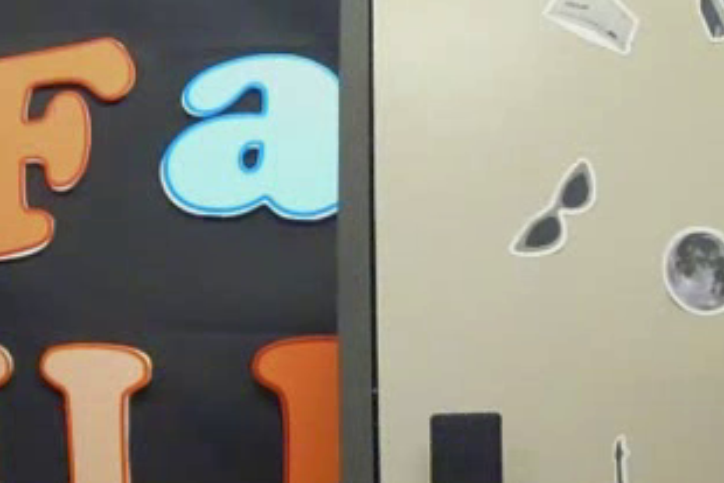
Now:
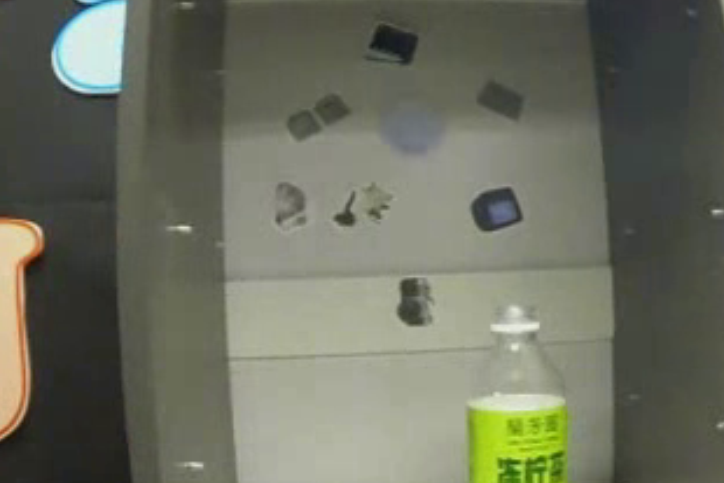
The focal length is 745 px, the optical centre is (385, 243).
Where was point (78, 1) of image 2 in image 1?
[188, 114]
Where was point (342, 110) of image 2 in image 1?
hidden
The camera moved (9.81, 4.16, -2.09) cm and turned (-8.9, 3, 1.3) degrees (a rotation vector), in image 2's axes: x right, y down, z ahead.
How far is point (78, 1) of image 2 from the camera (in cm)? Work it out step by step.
Match in image 1: (188, 114)
Lens distortion: too large to triangulate
Estimated depth ~ 82.4 cm
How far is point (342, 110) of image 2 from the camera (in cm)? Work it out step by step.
Match in image 1: hidden, so can't triangulate
Estimated depth ~ 69.0 cm
